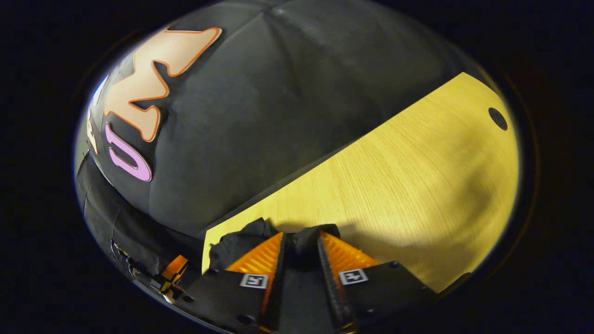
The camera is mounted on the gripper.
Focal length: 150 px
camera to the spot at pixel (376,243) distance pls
About 15.1 cm.
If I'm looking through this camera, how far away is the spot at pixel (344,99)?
About 23.9 cm.
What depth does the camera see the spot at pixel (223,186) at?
About 40.0 cm.
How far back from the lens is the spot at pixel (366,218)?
About 17.8 cm.
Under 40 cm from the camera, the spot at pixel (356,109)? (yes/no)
Yes.
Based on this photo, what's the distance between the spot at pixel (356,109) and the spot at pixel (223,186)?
About 39.3 cm.
